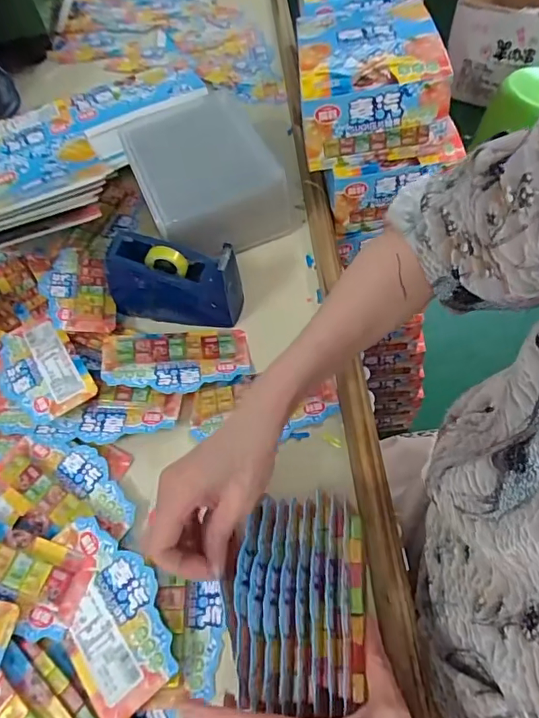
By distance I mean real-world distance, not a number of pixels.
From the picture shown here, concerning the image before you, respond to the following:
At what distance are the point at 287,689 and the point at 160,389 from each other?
271 millimetres

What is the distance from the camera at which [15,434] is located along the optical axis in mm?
480

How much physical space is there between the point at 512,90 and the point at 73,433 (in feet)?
5.21

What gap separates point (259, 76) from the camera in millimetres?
787

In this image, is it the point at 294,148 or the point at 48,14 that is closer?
the point at 294,148

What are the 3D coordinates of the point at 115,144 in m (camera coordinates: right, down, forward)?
(-0.209, -0.291, 0.664)

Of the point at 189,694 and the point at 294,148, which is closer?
the point at 189,694

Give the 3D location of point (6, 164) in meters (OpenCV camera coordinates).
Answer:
(-0.361, -0.267, 0.670)

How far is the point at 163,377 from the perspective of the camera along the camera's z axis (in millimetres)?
487

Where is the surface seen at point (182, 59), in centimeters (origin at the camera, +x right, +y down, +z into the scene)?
(-14.3, -49.4, 80.6)

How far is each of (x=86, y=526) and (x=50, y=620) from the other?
0.234 ft

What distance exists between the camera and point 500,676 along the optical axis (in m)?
0.27

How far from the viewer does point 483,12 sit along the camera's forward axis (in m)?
1.40

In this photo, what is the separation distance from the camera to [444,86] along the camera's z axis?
19.58 inches

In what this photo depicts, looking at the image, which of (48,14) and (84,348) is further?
(48,14)

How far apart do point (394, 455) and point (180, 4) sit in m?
0.93

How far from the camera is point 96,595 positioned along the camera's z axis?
38.5 centimetres

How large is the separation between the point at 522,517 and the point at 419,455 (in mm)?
255

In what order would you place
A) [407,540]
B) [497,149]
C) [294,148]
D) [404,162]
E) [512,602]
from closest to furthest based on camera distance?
[512,602]
[497,149]
[407,540]
[404,162]
[294,148]

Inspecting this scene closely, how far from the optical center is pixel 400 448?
0.53 metres

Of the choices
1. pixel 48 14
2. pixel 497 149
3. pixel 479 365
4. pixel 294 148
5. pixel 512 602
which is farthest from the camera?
pixel 479 365

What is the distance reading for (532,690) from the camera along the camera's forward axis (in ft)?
0.79

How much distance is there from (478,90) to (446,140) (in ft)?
4.37
